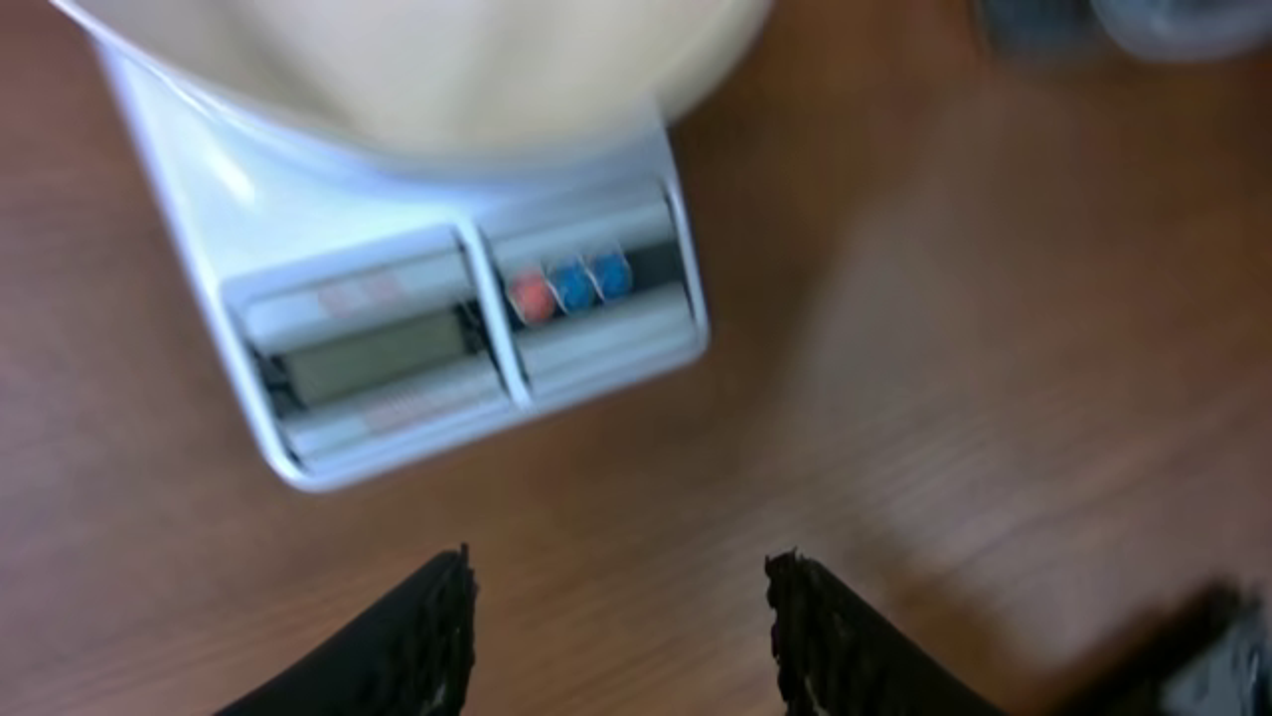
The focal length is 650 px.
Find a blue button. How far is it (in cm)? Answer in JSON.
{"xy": [567, 277], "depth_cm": 21.7}
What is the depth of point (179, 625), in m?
0.195
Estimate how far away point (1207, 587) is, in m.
0.401
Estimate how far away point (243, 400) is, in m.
0.183
